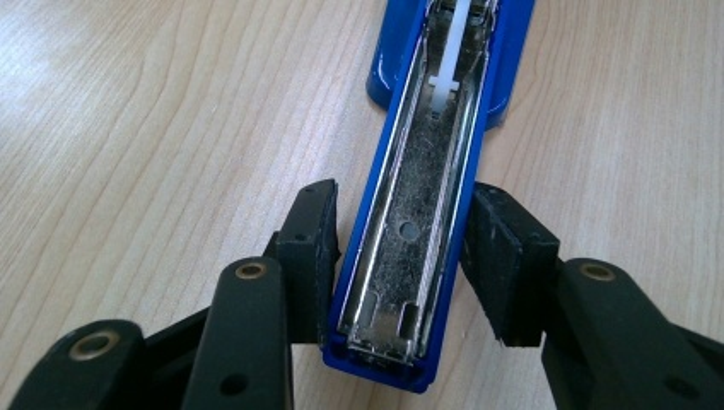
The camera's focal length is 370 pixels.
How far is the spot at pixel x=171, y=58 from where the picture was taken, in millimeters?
139 mm
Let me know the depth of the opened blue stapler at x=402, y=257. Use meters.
0.087 m
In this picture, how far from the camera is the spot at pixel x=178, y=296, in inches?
4.5 in
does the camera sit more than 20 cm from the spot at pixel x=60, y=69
no
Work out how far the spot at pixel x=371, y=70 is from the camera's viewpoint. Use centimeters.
13.1 cm
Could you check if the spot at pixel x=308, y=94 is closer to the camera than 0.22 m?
yes
